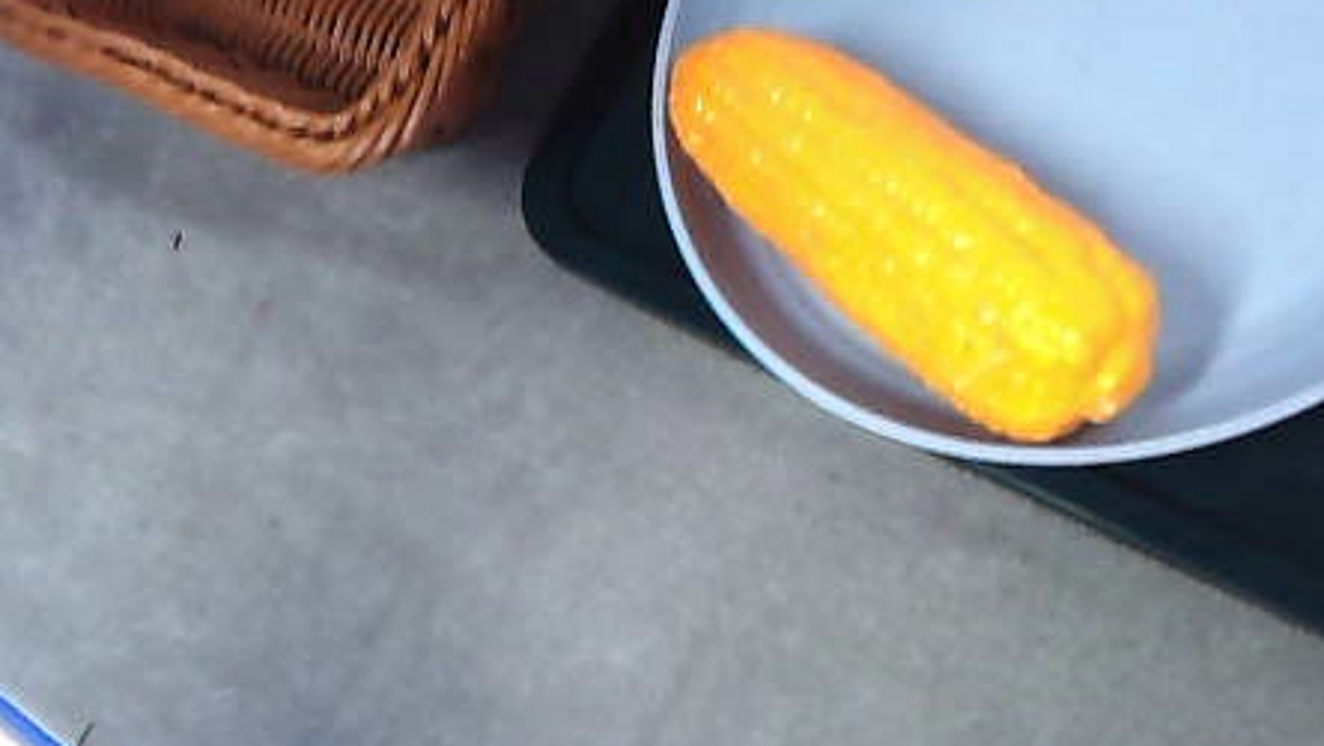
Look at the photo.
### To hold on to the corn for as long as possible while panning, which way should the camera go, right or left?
right

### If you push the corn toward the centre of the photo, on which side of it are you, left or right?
right

